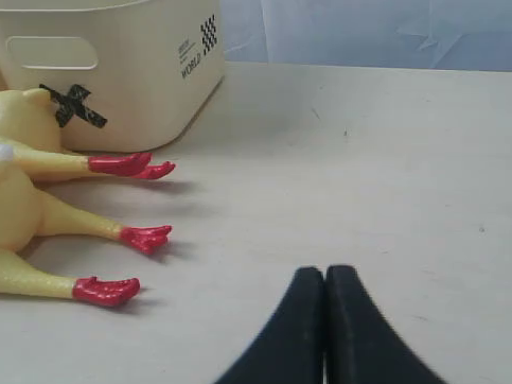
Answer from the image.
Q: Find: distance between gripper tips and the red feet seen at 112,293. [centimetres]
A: about 26.4 centimetres
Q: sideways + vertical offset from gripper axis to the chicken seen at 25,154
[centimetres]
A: 22.8 centimetres to the left and 6.1 centimetres down
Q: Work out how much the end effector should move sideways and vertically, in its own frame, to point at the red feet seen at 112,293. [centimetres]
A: 13.6 centimetres to the left and 12.3 centimetres down
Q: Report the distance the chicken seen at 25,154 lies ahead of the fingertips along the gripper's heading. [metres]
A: about 0.283 metres
